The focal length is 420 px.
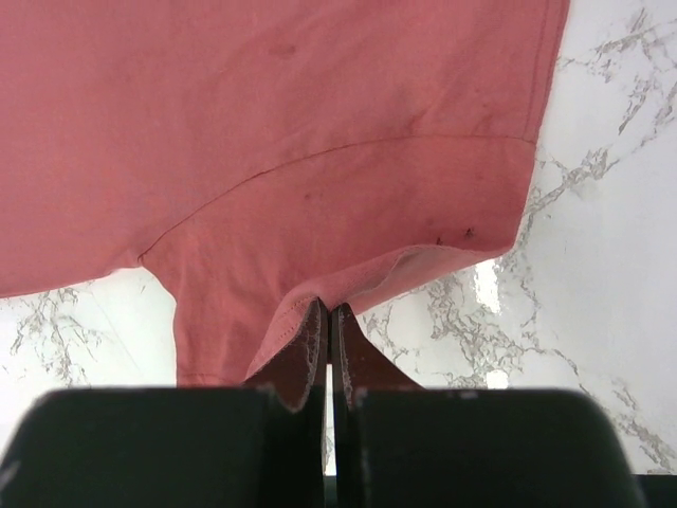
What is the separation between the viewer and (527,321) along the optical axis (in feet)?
0.696

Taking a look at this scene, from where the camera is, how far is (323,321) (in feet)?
0.410

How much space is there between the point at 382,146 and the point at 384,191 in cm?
2.3

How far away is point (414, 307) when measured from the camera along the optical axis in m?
0.223

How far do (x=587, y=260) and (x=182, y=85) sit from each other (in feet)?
0.773

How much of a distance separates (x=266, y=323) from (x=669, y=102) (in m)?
0.228

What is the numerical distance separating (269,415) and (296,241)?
0.196m

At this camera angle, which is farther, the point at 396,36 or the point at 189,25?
the point at 189,25

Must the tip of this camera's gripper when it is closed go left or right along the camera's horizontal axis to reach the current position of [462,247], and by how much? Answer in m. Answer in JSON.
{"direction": "right", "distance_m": 0.067}

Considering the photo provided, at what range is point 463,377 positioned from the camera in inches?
8.76

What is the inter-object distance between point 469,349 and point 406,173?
0.099 metres

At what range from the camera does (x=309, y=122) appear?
221mm

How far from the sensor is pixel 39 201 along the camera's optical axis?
262 mm

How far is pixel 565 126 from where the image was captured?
0.197 metres

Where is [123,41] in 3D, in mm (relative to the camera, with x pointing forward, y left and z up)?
(237, 124, 123)

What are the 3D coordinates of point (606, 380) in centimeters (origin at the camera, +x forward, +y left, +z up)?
(20.8, -13.7, -6.4)

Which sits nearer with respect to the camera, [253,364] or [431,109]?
[431,109]

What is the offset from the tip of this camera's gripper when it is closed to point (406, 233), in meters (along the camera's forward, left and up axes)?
(0.069, -0.039, 0.032)

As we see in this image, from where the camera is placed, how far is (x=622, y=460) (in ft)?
0.101

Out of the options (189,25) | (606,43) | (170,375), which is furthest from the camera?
(170,375)

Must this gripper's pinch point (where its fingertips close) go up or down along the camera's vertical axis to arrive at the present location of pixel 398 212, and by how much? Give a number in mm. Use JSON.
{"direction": "up", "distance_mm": 43}

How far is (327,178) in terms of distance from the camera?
0.733 feet

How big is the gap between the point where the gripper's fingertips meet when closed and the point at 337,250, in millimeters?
81

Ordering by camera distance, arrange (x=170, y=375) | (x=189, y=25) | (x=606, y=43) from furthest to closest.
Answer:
1. (x=170, y=375)
2. (x=189, y=25)
3. (x=606, y=43)

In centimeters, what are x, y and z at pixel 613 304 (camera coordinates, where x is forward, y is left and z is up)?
(20.3, -13.7, -2.4)

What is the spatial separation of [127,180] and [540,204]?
0.761 ft

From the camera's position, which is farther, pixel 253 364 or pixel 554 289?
pixel 253 364
